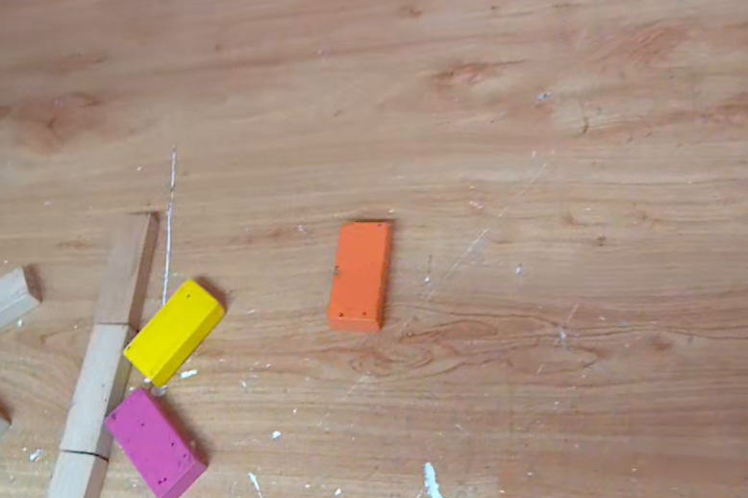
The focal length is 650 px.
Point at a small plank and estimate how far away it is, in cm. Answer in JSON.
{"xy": [2, 301], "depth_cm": 43.4}
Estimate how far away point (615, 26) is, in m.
0.420
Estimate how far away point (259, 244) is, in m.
0.418
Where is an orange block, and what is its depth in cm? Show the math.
Position in the image: (361, 277)
Endpoints: (353, 330), (366, 222)
Apparent span = sqrt((366 - 353)^2 + (330 - 222)^2) = 109 px
Real span: about 6.4 cm
Distance = focal length * real span / apparent span = 650 * 6.4 / 109 = 38.2 cm
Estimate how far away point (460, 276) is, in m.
0.374
